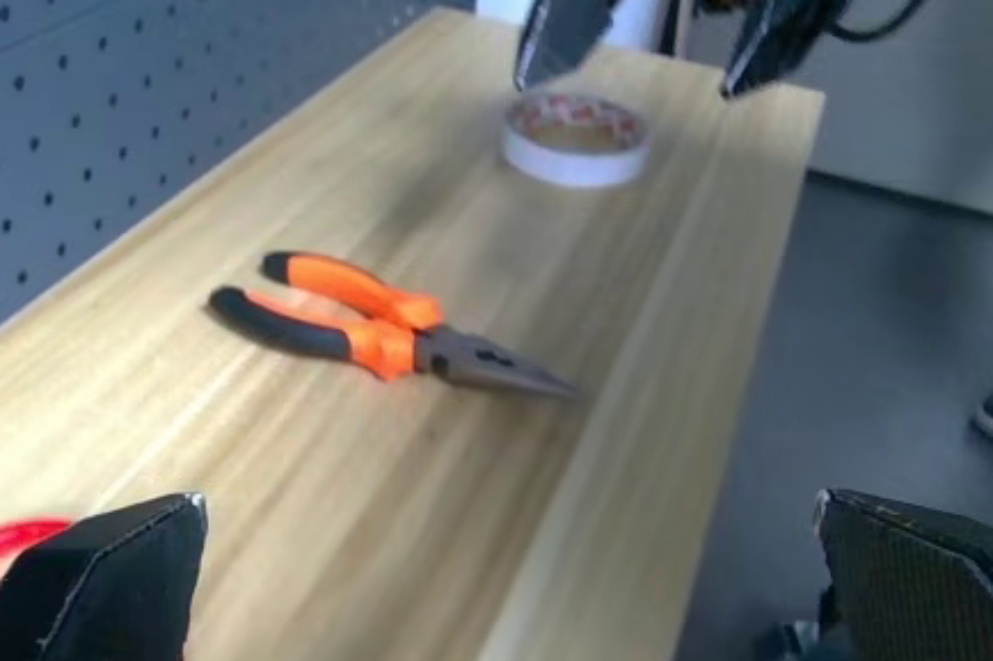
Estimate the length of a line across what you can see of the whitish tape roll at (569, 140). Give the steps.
Real size ≈ 8.2 cm
Edges: (504, 140), (646, 140)
Size in the image = 646 - 504 = 142 px
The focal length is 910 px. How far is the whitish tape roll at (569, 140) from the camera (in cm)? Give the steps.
Distance = focal length * real size / size in the image = 910 * 8.2 / 142 = 52.5 cm
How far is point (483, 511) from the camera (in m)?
0.315
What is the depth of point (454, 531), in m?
0.308
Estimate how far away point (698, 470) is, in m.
0.335
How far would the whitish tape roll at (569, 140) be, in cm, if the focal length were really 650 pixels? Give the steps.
Distance = focal length * real size / size in the image = 650 * 8.2 / 142 = 37.5 cm
